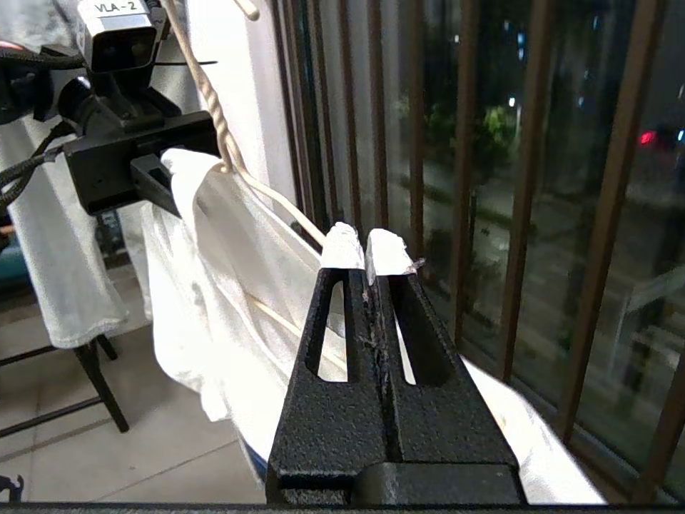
the spot at x=361, y=215 range from camera = 112.4 cm
distance from camera to the spot at x=427, y=247 = 92.7 cm
the spot at x=242, y=128 distance from viewpoint = 133.8 cm
